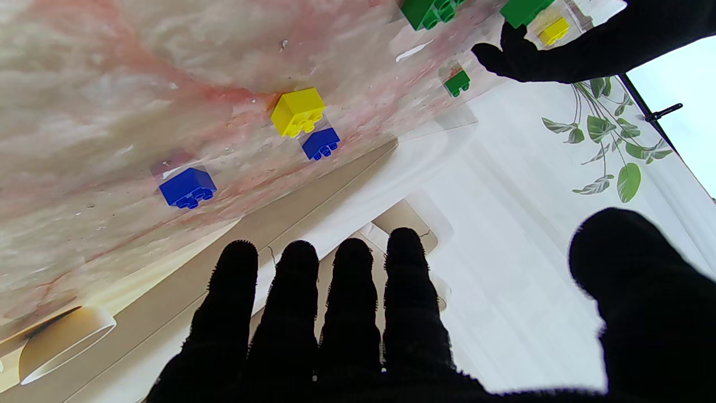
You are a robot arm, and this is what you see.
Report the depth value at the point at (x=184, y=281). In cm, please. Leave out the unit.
49.5
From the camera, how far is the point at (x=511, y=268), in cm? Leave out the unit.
66.3
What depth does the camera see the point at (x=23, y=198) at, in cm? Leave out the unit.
17.6
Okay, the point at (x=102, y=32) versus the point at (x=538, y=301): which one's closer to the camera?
point at (x=102, y=32)
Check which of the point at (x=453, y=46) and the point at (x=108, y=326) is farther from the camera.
point at (x=108, y=326)
